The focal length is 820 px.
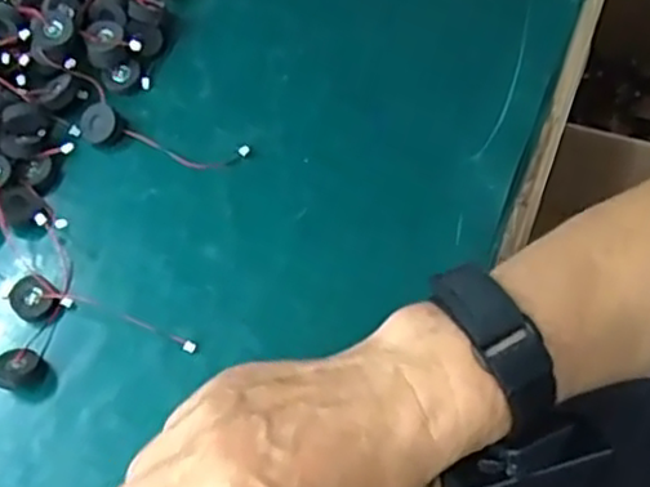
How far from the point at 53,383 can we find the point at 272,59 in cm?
20.8

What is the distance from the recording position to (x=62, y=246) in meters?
0.416

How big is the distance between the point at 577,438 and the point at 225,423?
148mm

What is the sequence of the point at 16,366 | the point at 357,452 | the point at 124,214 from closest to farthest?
the point at 357,452 → the point at 16,366 → the point at 124,214

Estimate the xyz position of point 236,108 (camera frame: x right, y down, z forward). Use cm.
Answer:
(-4.8, -7.3, 45.0)

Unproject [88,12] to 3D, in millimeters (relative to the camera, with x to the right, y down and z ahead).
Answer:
(-132, -129, 462)

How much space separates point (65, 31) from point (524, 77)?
24.5cm

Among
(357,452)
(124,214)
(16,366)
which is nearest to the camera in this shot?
(357,452)

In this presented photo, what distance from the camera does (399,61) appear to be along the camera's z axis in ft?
1.532

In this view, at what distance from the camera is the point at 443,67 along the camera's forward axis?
0.463 m

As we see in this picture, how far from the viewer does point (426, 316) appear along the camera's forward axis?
1.082ft

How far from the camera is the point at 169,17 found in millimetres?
470

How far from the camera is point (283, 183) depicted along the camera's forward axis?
0.427m

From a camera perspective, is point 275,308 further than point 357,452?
Yes

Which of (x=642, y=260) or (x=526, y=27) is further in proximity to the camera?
(x=526, y=27)

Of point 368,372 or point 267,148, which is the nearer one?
point 368,372

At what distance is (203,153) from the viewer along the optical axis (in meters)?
0.435

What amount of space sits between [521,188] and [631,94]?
105.6 centimetres

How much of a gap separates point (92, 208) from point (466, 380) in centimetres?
21.8

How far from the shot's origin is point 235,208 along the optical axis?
16.63 inches

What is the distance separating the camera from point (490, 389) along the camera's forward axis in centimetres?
30.7

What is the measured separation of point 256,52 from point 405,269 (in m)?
0.158

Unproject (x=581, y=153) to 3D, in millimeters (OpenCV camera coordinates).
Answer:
(292, -102, 932)
